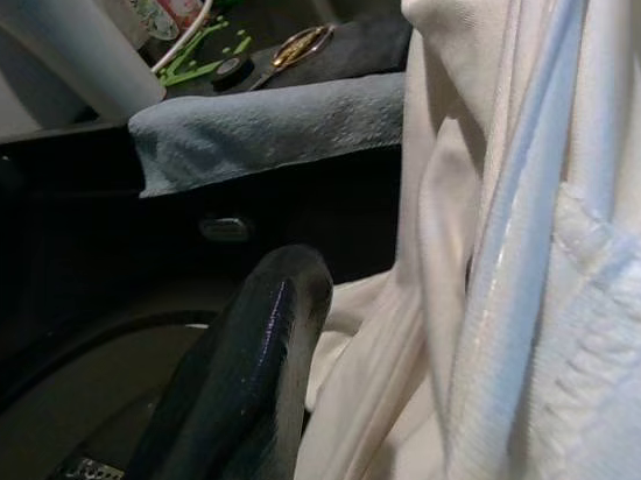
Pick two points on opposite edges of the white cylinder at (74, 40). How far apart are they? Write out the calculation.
Real size ~ 10.3 cm
Edge pixels: (50, 68), (102, 10)
Size in the image = sqrt((102 - 50)**2 + (68 - 10)**2) = 78 px
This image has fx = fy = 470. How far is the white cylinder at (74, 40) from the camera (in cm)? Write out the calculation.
Depth = focal length * real size / size in the image = 470 * 10.3 / 78 = 62.1 cm
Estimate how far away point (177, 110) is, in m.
0.28
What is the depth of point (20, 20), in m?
0.58
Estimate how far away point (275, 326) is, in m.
0.07
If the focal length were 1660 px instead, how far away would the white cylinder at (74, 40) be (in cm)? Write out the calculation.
Depth = focal length * real size / size in the image = 1660 * 10.3 / 78 = 219.2 cm
